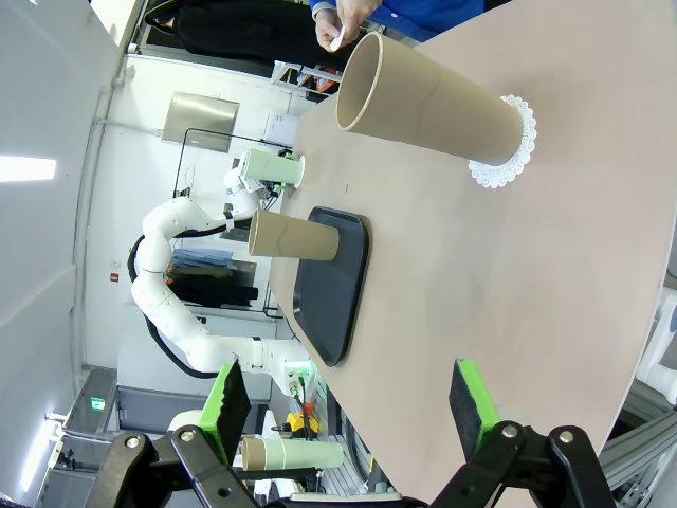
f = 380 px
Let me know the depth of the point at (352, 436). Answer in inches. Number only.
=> 33.7
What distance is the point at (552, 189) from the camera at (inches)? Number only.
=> 11.0
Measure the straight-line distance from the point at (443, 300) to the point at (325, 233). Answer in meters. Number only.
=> 0.341
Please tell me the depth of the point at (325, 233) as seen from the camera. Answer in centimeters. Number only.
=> 70.0
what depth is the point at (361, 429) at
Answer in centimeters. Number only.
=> 53.6
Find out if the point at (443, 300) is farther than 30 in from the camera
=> no
